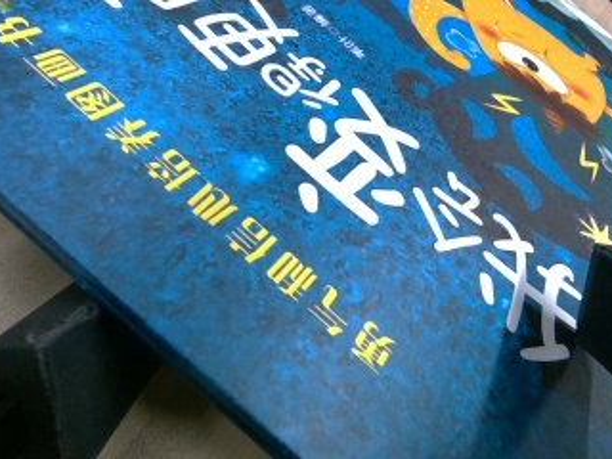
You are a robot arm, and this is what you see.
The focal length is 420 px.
Let me check the distance from point 459,188 to point 268,335. (in centimeters) Round it. Don't use digits. Six centimetres
dist point 358,331 to point 391,79 (centimeters)? Round it. Don't use digits. Seven centimetres
How far does the camera sit from the blue book at 249,192 (centimeters)? Round it. Don't use digits. Seven centimetres
